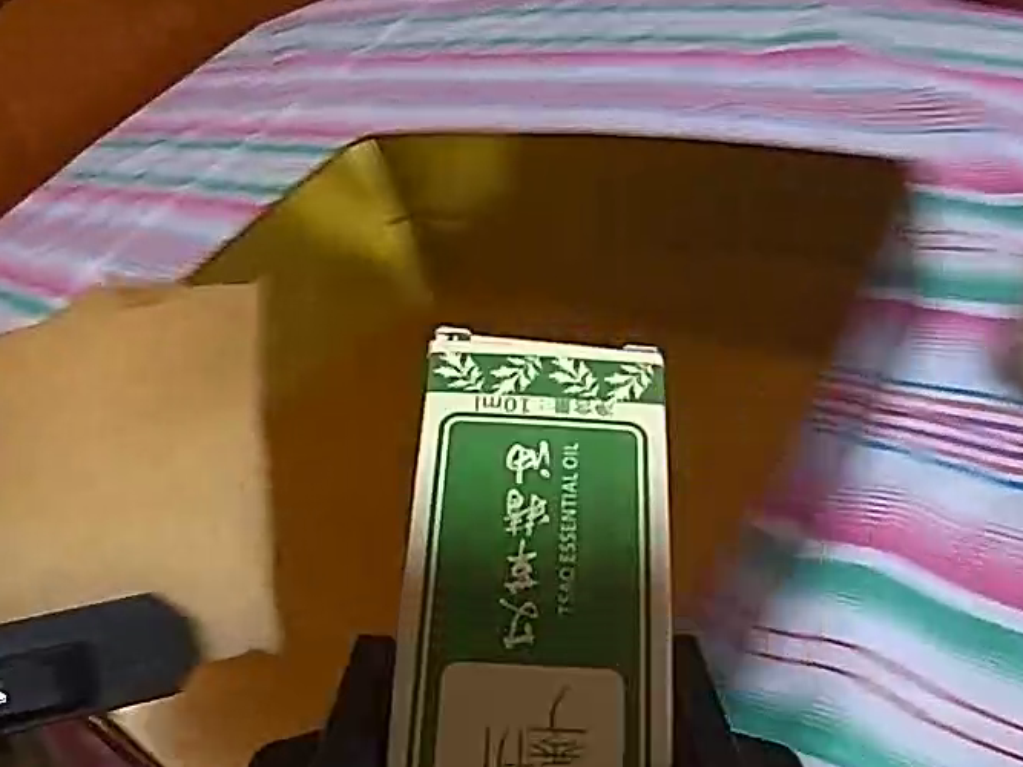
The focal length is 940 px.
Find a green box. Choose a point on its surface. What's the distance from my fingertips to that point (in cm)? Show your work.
Where the fingertips would meet: at (528, 670), depth ≈ 12.9 cm
Green box: at (529, 707), depth ≈ 10.5 cm
Forward = object depth - fingertip depth = 10.5 - 12.9 = -2.4 cm
Right of the fingertips ≈ 0.0 cm
Down from the fingertips ≈ -0.2 cm
Distance = √(forward² + right² + down²) = √((-2.4)² + 0.0² + (-0.2)²) = 2.4 cm
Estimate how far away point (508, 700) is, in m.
0.105
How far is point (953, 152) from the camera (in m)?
0.352
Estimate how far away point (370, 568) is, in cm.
30.1
